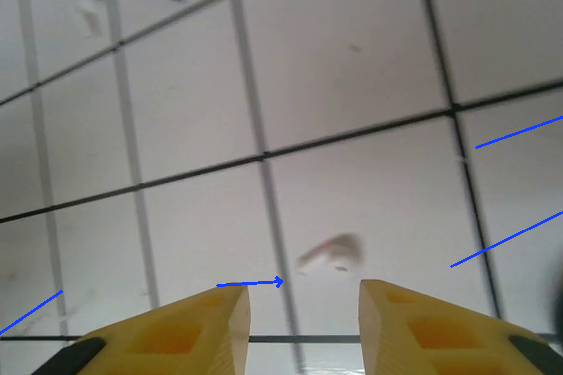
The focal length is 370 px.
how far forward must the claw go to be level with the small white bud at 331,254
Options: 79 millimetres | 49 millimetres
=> 79 millimetres
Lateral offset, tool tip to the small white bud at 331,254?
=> 16 millimetres right.
